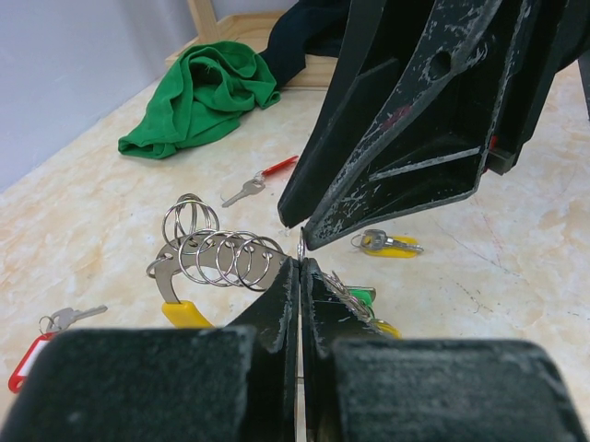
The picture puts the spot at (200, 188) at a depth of 42.4 centimetres.
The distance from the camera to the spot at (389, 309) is 27.3 centimetres.
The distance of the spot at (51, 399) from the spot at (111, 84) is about 72.2 centimetres.
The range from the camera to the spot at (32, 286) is 35.6 centimetres.
